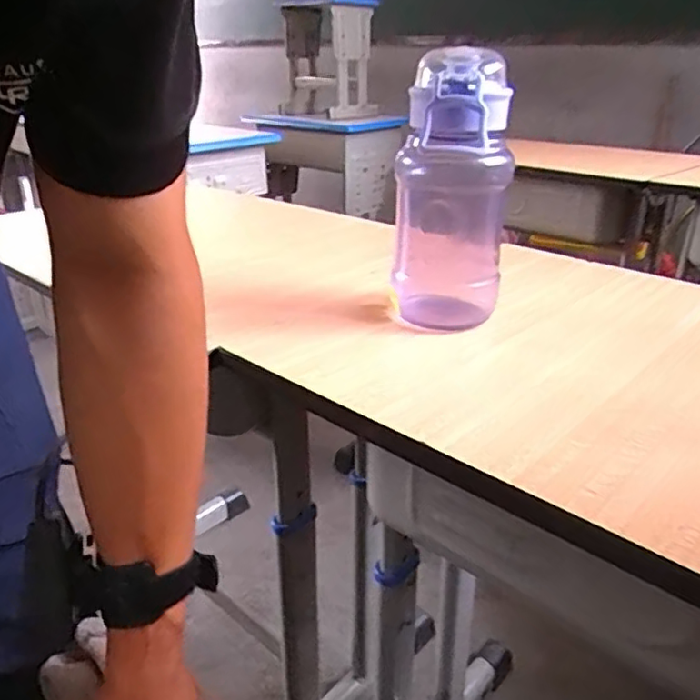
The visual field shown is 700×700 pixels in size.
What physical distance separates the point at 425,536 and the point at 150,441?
274 mm

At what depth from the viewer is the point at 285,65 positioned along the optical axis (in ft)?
7.75

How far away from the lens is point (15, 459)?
0.49m

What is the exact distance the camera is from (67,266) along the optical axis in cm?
30.5

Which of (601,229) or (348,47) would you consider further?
(348,47)

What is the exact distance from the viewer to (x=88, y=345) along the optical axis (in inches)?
12.37

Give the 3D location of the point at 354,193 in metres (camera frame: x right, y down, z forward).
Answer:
(0.014, -0.541, 2.166)

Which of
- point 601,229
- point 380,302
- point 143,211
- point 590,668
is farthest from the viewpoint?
point 601,229

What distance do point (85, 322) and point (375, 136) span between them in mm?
1968

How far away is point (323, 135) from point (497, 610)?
1671 millimetres

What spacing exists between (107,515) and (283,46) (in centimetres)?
236.9

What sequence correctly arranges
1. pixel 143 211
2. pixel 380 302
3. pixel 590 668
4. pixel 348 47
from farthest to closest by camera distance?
pixel 348 47, pixel 590 668, pixel 380 302, pixel 143 211

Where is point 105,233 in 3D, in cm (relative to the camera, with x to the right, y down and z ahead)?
(-11.2, -5.4, 28.9)

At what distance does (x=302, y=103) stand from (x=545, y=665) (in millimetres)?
2024

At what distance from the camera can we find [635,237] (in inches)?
50.50

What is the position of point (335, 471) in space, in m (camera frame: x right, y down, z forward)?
(-0.034, 0.277, 1.436)

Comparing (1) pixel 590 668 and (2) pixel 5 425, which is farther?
(1) pixel 590 668

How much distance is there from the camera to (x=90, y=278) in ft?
0.99

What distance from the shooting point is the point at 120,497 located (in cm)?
32.9

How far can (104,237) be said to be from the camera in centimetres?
29.0

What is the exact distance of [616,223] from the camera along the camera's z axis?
128.9 centimetres

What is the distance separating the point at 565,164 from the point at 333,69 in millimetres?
1284
